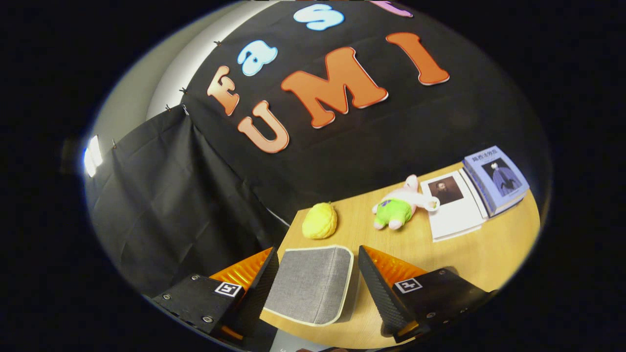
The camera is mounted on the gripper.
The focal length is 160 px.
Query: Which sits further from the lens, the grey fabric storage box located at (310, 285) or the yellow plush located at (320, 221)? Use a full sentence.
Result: Between the yellow plush located at (320, 221) and the grey fabric storage box located at (310, 285), the greater distance from the camera belongs to the yellow plush.
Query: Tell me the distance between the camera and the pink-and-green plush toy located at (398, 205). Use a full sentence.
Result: Along the camera's viewing axis, the pink-and-green plush toy located at (398, 205) is 44.1cm out.
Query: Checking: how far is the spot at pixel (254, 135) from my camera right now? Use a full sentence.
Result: By my estimate, the spot at pixel (254, 135) is 85.4cm from the camera.
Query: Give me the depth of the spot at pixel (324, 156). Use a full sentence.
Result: The spot at pixel (324, 156) sits 80.1cm from the camera.
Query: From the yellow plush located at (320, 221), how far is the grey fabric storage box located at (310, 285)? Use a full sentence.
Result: Between the yellow plush located at (320, 221) and the grey fabric storage box located at (310, 285), the distance is 32.9cm.
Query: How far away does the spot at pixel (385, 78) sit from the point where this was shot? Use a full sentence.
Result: The distance between the lens and the spot at pixel (385, 78) is 45.0cm.
